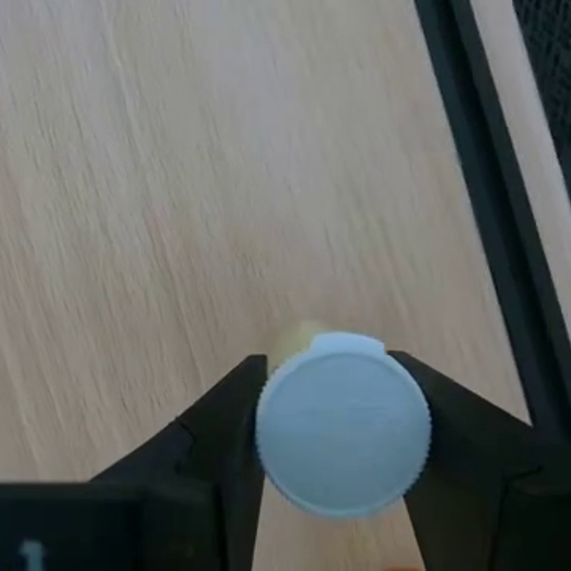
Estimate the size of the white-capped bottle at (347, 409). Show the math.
Actual size: about 2.8 cm
Edge pixels: (320, 515), (367, 337)
Apparent size = sqrt((367 - 320)^2 + (515 - 337)^2) = 184 px
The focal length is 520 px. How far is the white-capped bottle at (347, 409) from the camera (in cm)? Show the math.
Distance = focal length * actual size / apparent size = 520 * 2.8 / 184 = 7.9 cm
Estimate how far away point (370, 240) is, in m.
0.142
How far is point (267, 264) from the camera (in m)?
0.139
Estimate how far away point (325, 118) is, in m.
0.140
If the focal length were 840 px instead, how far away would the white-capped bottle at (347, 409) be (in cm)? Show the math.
Distance = focal length * actual size / apparent size = 840 * 2.8 / 184 = 12.8 cm
